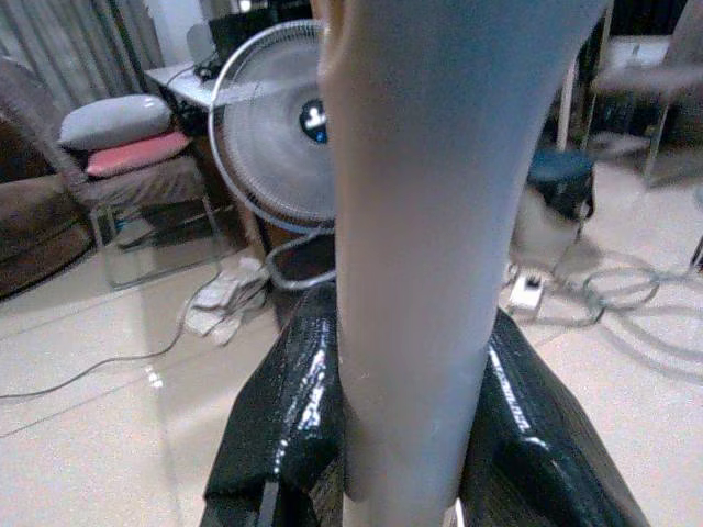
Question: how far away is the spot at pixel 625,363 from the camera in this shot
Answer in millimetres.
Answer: Roughly 1015mm from the viewpoint.

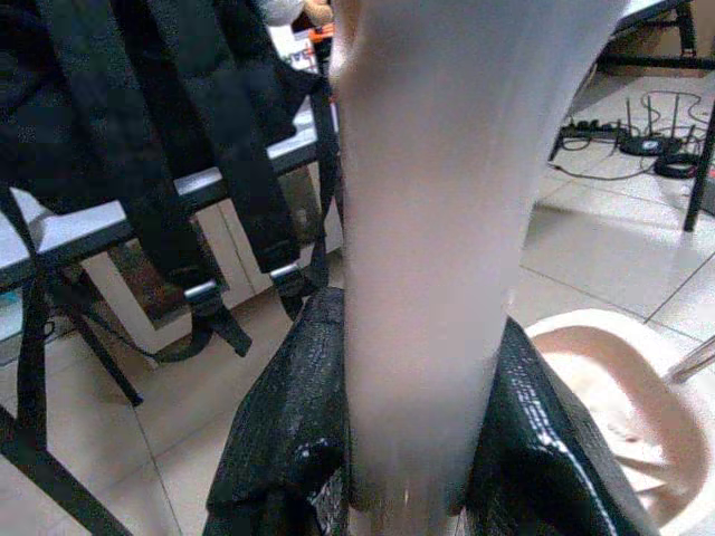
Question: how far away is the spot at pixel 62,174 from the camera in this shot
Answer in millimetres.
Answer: Roughly 411mm from the viewpoint.

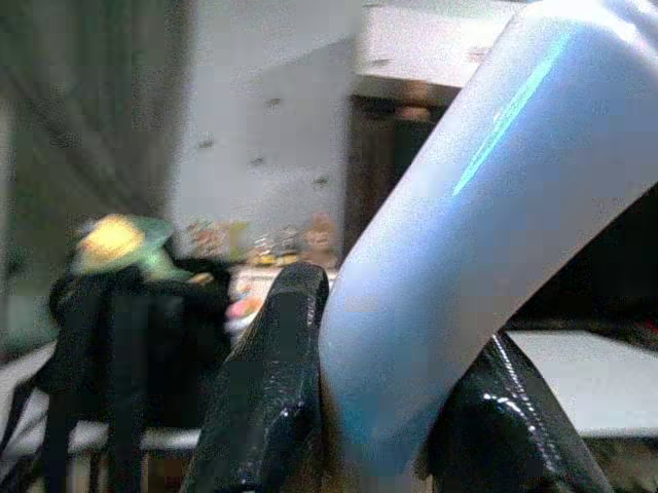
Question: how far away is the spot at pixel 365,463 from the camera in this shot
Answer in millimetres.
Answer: Roughly 64mm from the viewpoint.

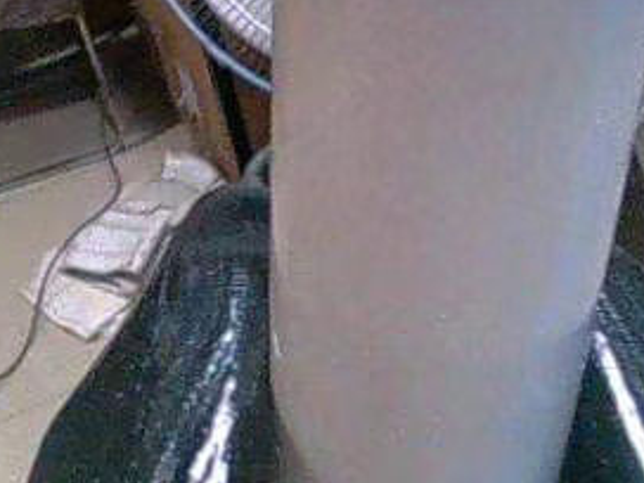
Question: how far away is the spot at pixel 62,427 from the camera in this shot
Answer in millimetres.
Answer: Roughly 71mm from the viewpoint.

